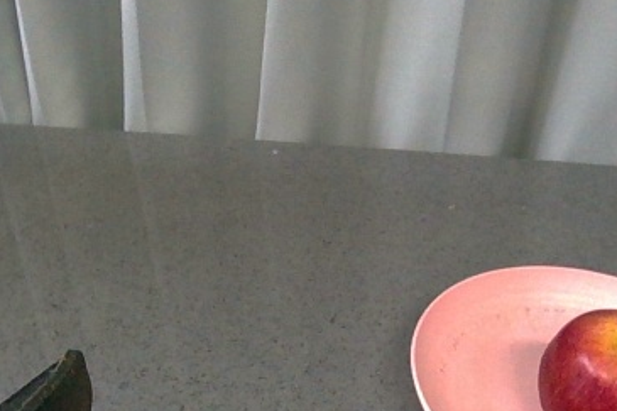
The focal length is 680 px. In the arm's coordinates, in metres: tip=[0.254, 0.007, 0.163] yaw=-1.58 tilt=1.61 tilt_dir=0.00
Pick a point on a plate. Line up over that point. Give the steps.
Plate: pixel (480, 383)
Going straight down, the gripper lands: below the image
Gap right in the image ≈ 0.117 m
Gap up in the image ≈ 0.256 m
Image right, in the arm's axes = (cos(yaw), sin(yaw)) = (cos(-1.58), sin(-1.58)) = (-0.009, -1.000)
Image up, in the arm's axes = (-sin(yaw), cos(yaw)) = (1.000, -0.009)
Move = gap right * image right + gap up * image up = 0.117 * (-0.009, -1.000) + 0.256 * (1.000, -0.009) = (0.255, -0.119) m
Goal = tip + move = (0.254, 0.007) + (0.255, -0.119) = (0.509, -0.112) m
Distance to move = sqrt(0.255^2 + (-0.119)^2) = 0.281 m
Lined up before moving (within 0.02 m)? 0.281 >= 0.02, so no
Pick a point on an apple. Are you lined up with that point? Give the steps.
Apple: pixel (599, 371)
Going straight down, the gripper lands: below the image
Gap right in the image ≈ 0.158 m
Gap up in the image ≈ 0.202 m
Image right, in the arm's axes = (cos(yaw), sin(yaw)) = (cos(-1.58), sin(-1.58)) = (-0.009, -1.000)
Image up, in the arm's axes = (-sin(yaw), cos(yaw)) = (1.000, -0.009)
Move = gap right * image right + gap up * image up = 0.158 * (-0.009, -1.000) + 0.202 * (1.000, -0.009) = (0.201, -0.160) m
Goal = tip + move = (0.254, 0.007) + (0.201, -0.160) = (0.455, -0.153) m
Distance to move = sqrt(0.201^2 + (-0.160)^2) = 0.257 m
Lined up (within 0.02 m)? 0.257 >= 0.02, so no
